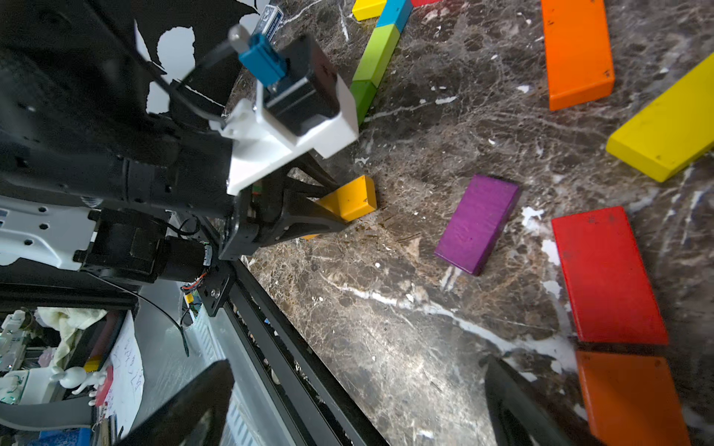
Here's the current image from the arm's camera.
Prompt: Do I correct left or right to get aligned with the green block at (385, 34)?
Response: right

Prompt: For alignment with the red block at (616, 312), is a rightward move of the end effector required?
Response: Yes

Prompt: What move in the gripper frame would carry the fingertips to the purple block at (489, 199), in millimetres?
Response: right 87, up 32, forward 91

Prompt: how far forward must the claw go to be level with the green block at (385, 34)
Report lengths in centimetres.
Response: 26.5

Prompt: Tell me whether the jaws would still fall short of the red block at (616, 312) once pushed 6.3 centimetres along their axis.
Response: No

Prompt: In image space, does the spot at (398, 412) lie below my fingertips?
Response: Yes

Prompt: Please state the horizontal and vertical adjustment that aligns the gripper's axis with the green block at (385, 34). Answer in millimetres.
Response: right 31, up 142

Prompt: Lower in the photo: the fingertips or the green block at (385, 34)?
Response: The fingertips

